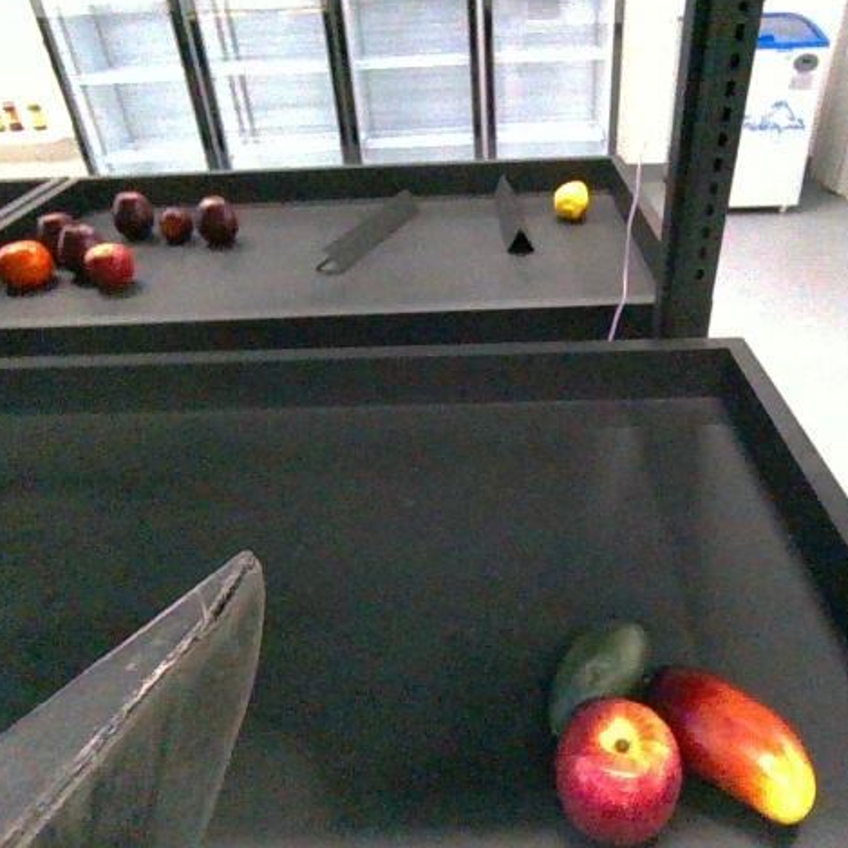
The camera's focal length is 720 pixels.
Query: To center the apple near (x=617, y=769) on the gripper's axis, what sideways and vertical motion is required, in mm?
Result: Shift 62 millimetres to the right and 327 millimetres down.
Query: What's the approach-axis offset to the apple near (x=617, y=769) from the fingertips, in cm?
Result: Estimated 19.3 centimetres.
